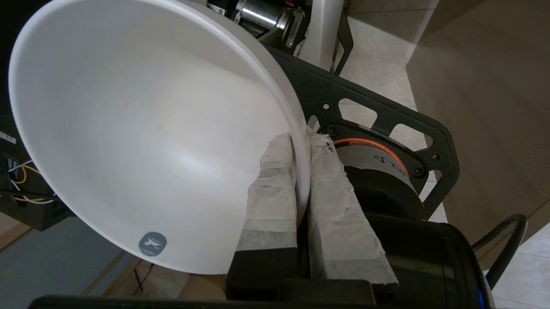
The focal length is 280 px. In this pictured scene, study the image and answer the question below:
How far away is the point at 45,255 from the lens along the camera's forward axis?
140.3cm

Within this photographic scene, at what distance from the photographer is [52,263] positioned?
1413 mm

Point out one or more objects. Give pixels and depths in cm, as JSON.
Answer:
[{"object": "dish", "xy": [141, 128], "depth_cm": 18.3}]

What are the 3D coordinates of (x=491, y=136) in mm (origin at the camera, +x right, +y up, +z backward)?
(257, 24, -329)

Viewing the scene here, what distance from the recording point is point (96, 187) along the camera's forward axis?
0.581 ft

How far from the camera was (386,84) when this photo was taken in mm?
1065

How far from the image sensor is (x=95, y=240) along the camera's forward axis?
1562mm

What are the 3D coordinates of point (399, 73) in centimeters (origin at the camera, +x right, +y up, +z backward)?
(45.6, 31.0, -102.7)

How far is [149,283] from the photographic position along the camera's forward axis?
1.956m

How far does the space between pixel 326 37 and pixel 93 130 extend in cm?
73.7

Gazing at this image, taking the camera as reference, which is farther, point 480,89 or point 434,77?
point 434,77

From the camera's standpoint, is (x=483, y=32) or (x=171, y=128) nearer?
(x=171, y=128)

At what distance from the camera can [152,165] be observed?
7.54 inches

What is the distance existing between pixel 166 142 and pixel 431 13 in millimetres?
1012

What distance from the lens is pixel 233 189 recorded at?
0.643ft

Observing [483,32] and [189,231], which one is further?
[483,32]

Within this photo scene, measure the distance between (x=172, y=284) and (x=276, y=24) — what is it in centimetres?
181.0

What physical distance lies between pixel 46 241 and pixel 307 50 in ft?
5.265
